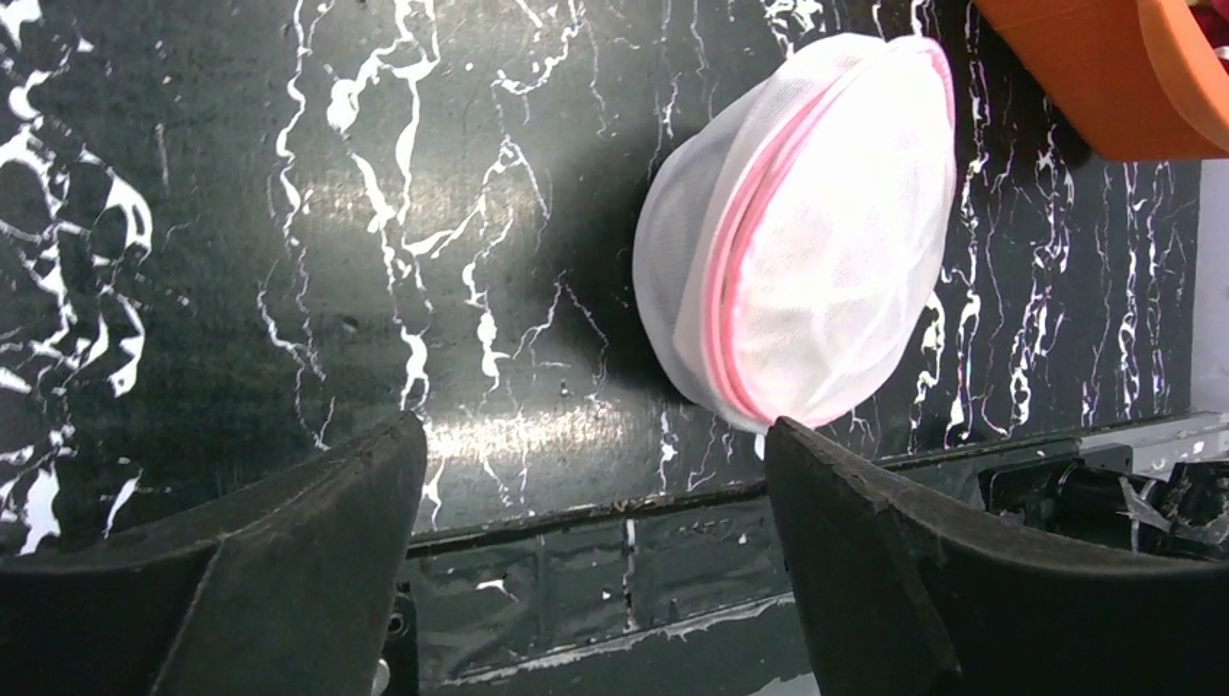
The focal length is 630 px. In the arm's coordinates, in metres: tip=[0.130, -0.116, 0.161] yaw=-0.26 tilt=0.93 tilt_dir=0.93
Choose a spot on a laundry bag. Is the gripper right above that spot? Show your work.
Laundry bag: at (787, 253)
Going straight down, the gripper lands at: (448, 382)
Gap right in the image ≈ 0.090 m
Gap up in the image ≈ 0.050 m
Image right, in the arm's axes = (cos(yaw), sin(yaw)) = (cos(-0.26), sin(-0.26)) = (0.966, -0.257)
Image up, in the arm's axes = (-sin(yaw), cos(yaw)) = (0.257, 0.966)
Move = gap right · image right + gap up · image up = 0.090 · (0.966, -0.257) + 0.050 · (0.257, 0.966) = (0.100, 0.025) m
Target = tip + move = (0.130, -0.116) + (0.100, 0.025) = (0.230, -0.091) m
Distance to move = √(0.100² + 0.025²) = 0.103 m
Lined up (within 0.02 m)? 0.103 ≥ 0.02, so no
